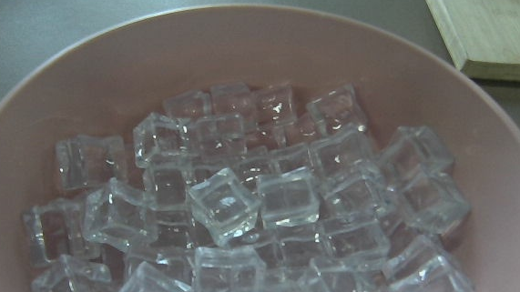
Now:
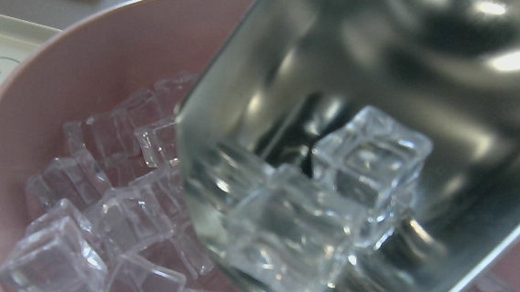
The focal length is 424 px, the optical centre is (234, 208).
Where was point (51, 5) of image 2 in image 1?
out of view
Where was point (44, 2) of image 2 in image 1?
out of view
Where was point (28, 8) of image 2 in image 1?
out of view
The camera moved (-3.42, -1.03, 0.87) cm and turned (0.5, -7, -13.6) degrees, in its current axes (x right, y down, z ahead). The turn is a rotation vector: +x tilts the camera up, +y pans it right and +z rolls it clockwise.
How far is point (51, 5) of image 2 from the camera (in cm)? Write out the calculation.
Same point in image 1: out of view, so can't triangulate
Depth by eye ≈ 38.9 cm
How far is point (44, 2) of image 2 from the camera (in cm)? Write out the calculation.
Same point in image 1: out of view, so can't triangulate
Depth by eye ≈ 39.2 cm
